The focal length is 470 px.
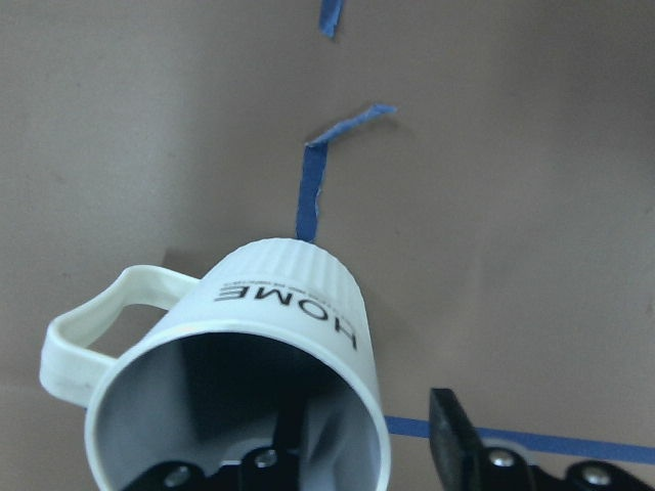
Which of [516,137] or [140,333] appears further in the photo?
[140,333]

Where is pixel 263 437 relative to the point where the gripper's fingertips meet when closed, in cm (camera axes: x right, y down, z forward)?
(-3.9, 1.9, 3.0)

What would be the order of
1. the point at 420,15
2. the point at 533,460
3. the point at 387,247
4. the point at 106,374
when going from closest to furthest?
the point at 106,374
the point at 420,15
the point at 387,247
the point at 533,460

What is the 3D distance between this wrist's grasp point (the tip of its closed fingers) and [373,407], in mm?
40

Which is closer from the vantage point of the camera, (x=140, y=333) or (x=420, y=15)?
(x=420, y=15)

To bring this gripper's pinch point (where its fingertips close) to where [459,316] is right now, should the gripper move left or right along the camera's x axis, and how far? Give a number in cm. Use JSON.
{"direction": "right", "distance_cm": 4.7}

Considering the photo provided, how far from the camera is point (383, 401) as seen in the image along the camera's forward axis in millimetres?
233

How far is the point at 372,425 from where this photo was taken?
0.437 ft

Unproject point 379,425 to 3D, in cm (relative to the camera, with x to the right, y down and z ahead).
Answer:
(1.3, 4.7, 12.5)

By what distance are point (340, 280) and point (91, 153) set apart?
120 millimetres

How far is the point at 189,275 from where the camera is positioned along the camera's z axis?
0.218m

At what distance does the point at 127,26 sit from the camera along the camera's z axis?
18.9 cm

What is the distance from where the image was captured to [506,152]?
19.9 centimetres

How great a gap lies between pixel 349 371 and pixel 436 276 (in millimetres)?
105

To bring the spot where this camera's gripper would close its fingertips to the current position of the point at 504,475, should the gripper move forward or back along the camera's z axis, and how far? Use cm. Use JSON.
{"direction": "back", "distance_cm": 5.5}

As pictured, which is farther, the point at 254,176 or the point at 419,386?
the point at 419,386

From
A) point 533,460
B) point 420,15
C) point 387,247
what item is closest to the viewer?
point 420,15

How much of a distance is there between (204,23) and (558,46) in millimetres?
140

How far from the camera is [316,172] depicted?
20.3 centimetres

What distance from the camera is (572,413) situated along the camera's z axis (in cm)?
23.3

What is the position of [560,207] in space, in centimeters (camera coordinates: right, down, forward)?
(9.9, -1.7, 20.5)

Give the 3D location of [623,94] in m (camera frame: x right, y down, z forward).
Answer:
(0.119, -0.062, 0.192)

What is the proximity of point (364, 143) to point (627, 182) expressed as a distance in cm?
11.3

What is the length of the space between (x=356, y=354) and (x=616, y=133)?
0.148 m

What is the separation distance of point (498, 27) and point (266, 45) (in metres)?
0.092

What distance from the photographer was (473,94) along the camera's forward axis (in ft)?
0.633

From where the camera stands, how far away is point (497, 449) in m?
0.114
